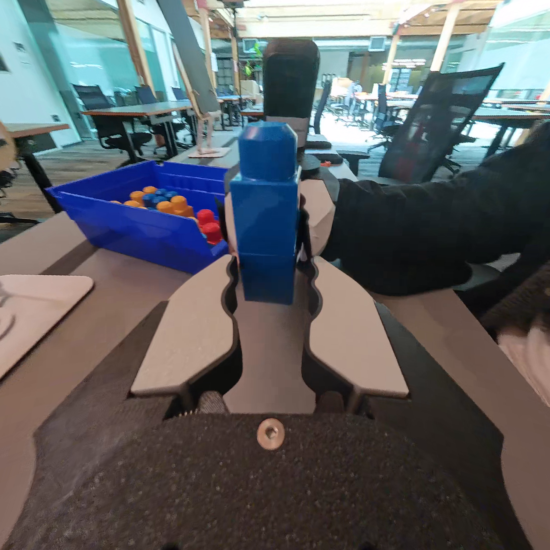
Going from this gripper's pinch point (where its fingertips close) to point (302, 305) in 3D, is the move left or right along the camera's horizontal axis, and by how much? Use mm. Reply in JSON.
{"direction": "right", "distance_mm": 37}

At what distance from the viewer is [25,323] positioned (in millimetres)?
272

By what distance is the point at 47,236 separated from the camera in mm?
446

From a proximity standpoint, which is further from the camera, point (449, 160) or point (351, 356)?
point (449, 160)

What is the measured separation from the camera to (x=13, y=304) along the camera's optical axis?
297mm

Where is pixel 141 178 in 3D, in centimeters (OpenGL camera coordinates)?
(-28.1, 20.4, -48.4)

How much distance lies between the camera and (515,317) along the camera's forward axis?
9.98 inches

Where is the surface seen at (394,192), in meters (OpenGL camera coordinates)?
(0.152, 0.105, -0.293)

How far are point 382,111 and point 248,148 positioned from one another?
5.176m

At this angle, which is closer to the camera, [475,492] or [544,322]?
[475,492]

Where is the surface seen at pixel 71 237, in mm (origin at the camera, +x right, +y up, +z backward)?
(-391, 73, -443)

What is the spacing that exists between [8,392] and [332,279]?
0.312 m

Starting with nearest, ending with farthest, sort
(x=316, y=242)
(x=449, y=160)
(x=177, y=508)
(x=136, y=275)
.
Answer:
1. (x=177, y=508)
2. (x=316, y=242)
3. (x=136, y=275)
4. (x=449, y=160)

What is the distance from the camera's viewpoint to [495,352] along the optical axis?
0.244 metres

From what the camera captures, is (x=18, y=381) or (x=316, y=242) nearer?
(x=316, y=242)

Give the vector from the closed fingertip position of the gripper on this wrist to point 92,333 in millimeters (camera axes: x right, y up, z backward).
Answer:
(-209, -77, -122)

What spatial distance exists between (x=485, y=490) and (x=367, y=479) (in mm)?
24

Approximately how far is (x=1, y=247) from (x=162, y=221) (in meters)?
0.369

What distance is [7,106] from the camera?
3.800 m

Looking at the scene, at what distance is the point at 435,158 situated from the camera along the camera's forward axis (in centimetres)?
89.7

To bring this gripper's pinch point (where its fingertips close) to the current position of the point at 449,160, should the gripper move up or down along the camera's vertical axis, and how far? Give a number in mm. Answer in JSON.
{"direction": "up", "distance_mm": 1722}

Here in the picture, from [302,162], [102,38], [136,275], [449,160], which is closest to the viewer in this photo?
[302,162]

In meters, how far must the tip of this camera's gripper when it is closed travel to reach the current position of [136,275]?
0.294

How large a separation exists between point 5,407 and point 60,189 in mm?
316

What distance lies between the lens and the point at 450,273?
32.3cm

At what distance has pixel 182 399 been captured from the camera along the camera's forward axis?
6.1 cm

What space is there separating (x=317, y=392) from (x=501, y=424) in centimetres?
22.6
